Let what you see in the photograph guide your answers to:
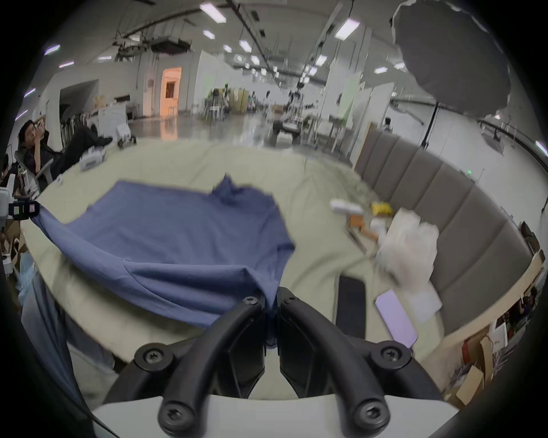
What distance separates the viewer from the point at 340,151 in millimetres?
3645

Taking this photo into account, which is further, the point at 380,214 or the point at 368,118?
the point at 368,118

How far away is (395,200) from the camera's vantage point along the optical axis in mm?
609

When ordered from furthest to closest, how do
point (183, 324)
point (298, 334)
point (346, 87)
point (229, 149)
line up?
point (346, 87), point (229, 149), point (183, 324), point (298, 334)

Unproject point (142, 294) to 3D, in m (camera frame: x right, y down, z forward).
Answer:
(-0.160, 0.091, 0.140)

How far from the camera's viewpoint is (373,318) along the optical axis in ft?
0.887

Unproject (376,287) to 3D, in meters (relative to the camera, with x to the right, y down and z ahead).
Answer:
(0.261, 0.172, 0.338)

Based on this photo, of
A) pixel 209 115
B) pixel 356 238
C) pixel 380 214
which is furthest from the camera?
pixel 209 115

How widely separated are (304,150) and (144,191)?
318.0 centimetres

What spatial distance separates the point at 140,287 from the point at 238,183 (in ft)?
1.599

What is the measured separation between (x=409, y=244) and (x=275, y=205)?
404 mm

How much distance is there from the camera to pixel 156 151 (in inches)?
28.45

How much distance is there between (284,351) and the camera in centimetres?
7.7

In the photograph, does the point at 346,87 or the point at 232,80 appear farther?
the point at 232,80

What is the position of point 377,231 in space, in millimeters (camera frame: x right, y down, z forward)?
(362, 41, 497)

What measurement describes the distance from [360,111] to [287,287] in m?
3.864

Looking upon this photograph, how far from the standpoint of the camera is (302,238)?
0.422 meters

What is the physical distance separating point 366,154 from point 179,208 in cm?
105.5

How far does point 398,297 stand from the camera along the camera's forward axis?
1.036 feet

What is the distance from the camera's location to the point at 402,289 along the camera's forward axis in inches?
13.10

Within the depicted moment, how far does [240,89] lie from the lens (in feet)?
16.804

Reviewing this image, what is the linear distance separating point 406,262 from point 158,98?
8.503 metres

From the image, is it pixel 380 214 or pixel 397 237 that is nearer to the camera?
pixel 397 237
